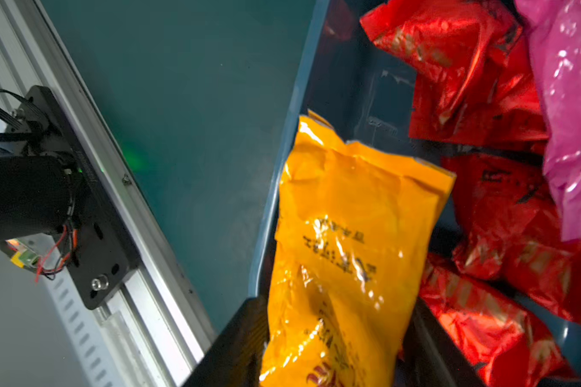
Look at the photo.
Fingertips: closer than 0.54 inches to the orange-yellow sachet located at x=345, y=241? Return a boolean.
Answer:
False
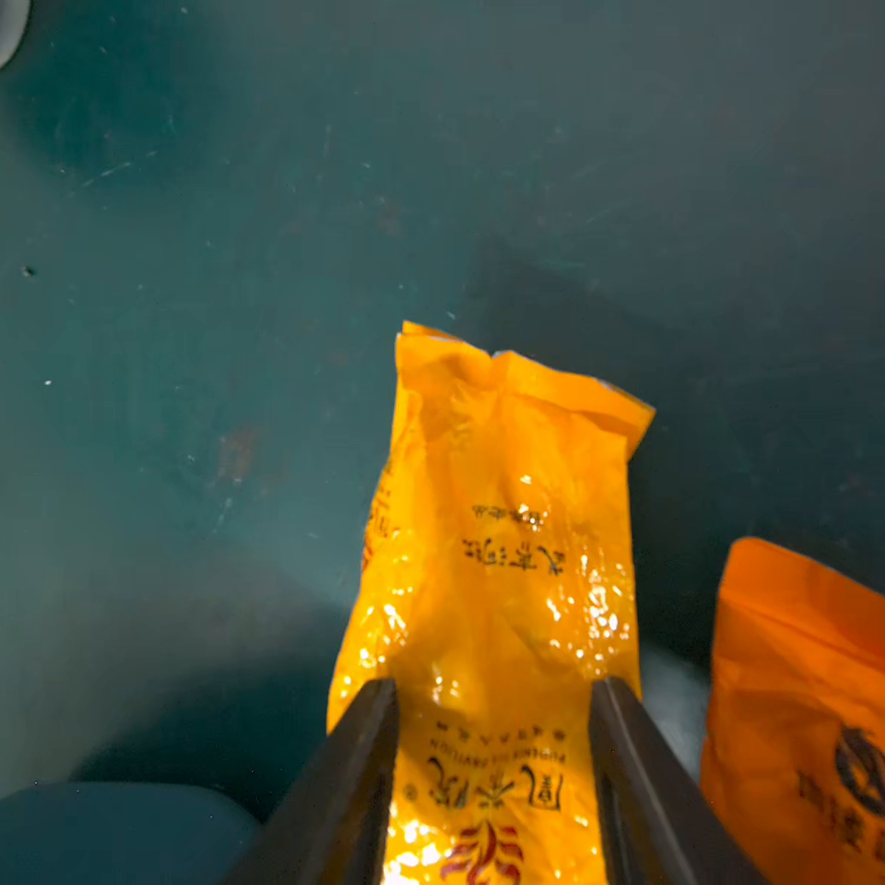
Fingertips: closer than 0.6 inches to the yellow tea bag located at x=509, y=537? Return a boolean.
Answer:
False
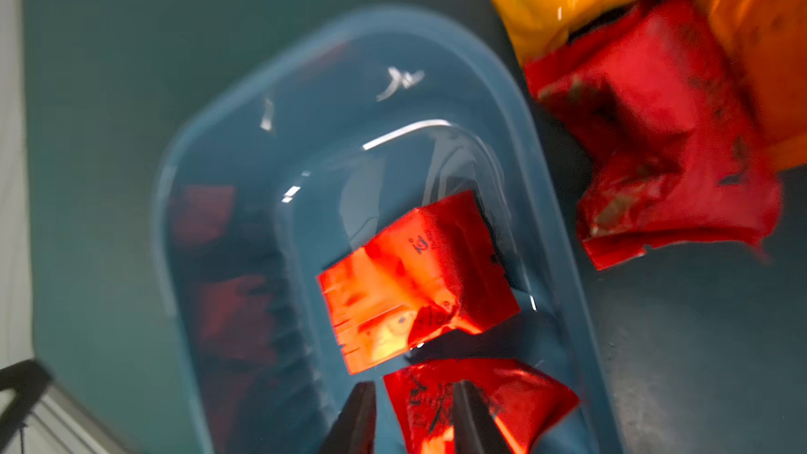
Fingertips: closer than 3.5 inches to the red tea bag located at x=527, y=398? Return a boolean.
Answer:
True
